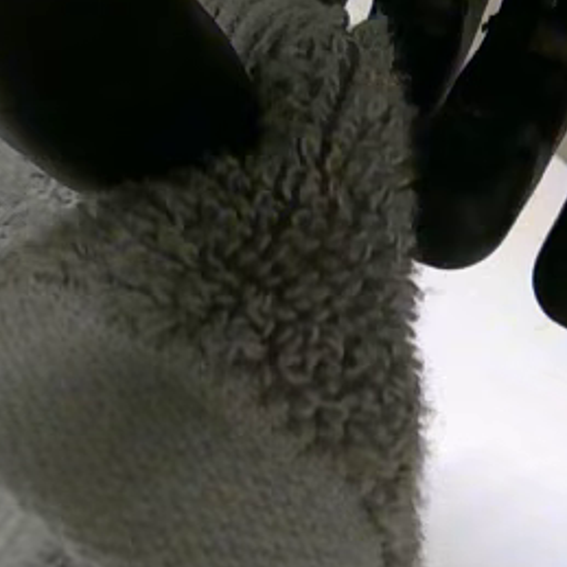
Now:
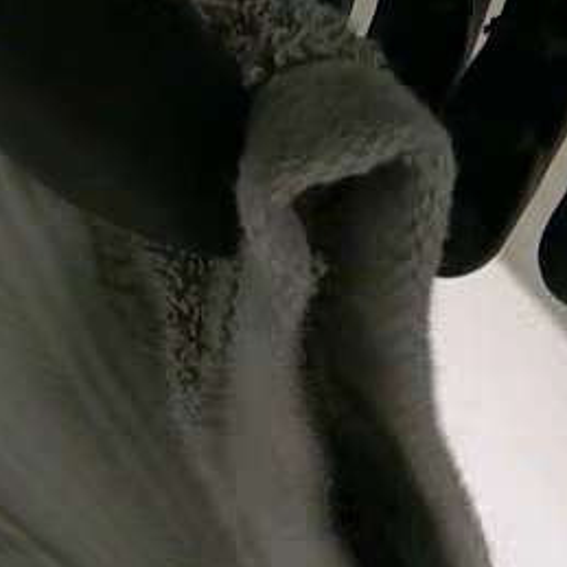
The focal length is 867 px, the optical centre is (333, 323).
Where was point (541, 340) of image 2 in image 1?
out of view
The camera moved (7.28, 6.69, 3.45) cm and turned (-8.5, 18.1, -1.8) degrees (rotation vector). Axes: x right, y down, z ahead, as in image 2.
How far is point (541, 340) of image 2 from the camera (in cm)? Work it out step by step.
Same point in image 1: out of view, so can't triangulate
Depth by eye ≈ 59.4 cm
